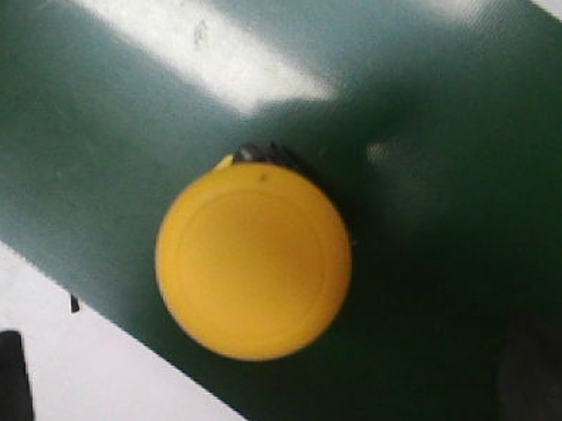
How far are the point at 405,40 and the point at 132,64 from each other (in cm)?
8.0

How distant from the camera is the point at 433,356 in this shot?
21.0cm

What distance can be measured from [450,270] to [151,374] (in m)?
0.142

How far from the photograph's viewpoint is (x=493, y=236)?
8.08 inches

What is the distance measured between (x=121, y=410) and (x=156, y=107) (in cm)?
14.5

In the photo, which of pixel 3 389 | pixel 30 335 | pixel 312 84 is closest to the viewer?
pixel 3 389

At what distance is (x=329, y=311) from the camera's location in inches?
4.61

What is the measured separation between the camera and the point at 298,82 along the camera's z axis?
204 mm

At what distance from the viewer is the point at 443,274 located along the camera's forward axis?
8.16 inches

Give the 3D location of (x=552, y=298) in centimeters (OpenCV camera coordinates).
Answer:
(7.8, 2.5, 20.6)

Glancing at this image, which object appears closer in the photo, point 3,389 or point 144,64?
point 3,389

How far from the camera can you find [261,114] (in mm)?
206

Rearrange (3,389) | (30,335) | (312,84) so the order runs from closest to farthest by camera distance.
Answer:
(3,389) < (312,84) < (30,335)

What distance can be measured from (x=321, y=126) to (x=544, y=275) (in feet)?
0.253

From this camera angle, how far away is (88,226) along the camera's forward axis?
213 millimetres

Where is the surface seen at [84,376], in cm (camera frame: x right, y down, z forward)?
(-8.2, 6.9, 29.2)

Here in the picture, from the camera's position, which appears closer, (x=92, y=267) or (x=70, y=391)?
(x=92, y=267)

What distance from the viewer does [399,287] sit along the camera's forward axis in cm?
20.8

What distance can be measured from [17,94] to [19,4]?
0.027m

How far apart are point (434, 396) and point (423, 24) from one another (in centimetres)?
10.9

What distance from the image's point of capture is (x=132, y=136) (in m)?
0.210

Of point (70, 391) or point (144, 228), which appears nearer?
point (144, 228)

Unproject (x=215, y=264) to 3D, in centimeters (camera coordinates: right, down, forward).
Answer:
(-1.1, 0.9, 11.6)
